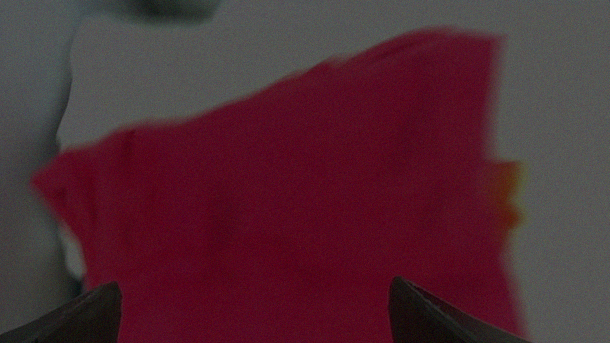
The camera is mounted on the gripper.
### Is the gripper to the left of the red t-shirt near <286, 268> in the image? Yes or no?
yes

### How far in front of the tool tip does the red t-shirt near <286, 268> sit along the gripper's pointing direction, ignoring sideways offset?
6.5 centimeters

